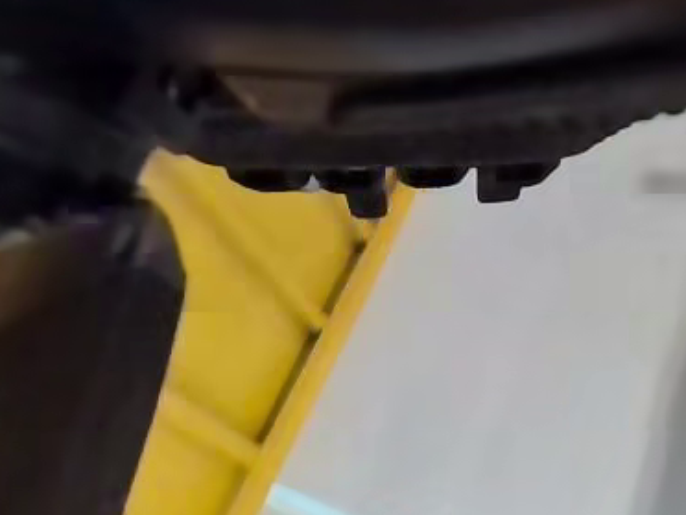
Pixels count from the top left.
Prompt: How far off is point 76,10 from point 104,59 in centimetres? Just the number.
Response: 0.5

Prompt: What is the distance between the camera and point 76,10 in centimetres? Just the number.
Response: 4.9

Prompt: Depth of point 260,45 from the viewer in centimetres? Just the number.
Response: 5.2

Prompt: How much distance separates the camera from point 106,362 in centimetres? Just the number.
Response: 6.1

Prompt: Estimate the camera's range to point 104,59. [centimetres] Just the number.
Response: 5.3

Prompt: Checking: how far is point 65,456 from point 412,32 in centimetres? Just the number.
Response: 5.6

